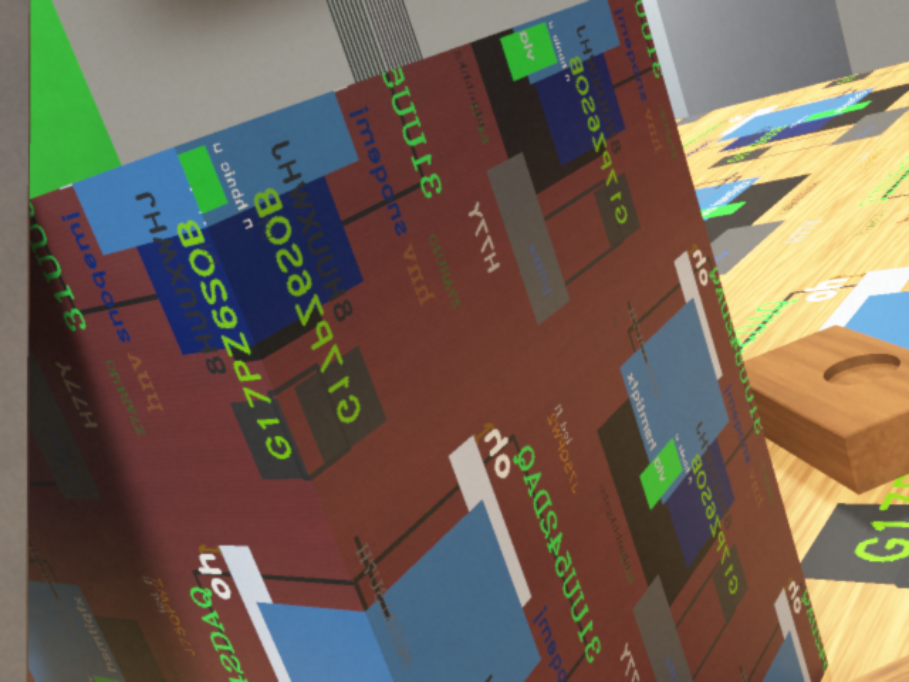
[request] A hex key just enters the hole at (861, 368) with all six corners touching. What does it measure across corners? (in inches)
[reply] about 0.8 inches
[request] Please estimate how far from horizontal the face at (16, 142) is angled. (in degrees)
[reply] about 90 degrees
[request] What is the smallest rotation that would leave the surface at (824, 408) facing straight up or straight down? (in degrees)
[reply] about 0 degrees
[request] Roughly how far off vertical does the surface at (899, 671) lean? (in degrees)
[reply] about 90 degrees
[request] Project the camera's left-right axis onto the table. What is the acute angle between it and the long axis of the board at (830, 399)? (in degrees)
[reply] about 79 degrees
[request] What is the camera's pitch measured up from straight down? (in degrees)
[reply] about 75 degrees
